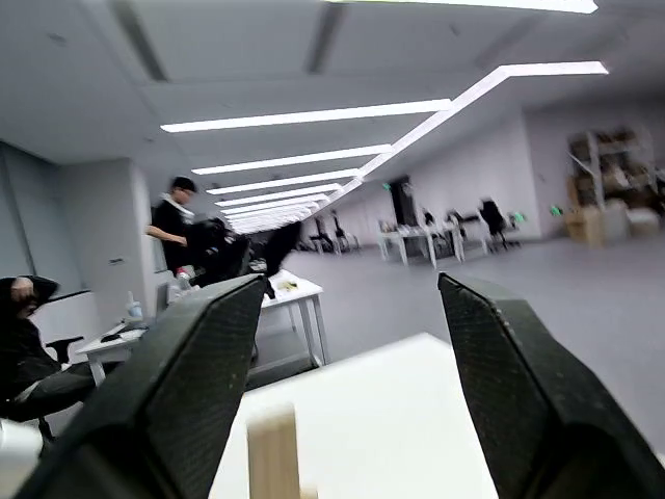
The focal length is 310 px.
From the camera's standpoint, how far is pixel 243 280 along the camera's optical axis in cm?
9.0

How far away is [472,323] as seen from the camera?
0.08 m

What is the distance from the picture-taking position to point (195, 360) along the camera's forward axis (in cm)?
6.3

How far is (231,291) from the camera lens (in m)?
0.08

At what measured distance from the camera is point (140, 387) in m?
0.05

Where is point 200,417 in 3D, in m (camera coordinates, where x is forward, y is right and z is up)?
(0.065, -0.030, -0.031)

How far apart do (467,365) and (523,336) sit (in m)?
0.02

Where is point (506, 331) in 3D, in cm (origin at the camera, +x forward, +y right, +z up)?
(6.3, 3.2, -1.3)

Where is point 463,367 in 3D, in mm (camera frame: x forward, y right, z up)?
(84, 31, -27)

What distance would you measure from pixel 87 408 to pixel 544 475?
7.8 cm

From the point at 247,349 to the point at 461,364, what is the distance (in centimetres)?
6.0

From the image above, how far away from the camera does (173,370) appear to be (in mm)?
58

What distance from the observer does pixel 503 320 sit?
65 millimetres

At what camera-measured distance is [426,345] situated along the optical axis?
2.802 feet

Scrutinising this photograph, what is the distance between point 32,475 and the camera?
0.141ft

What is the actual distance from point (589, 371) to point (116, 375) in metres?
0.09
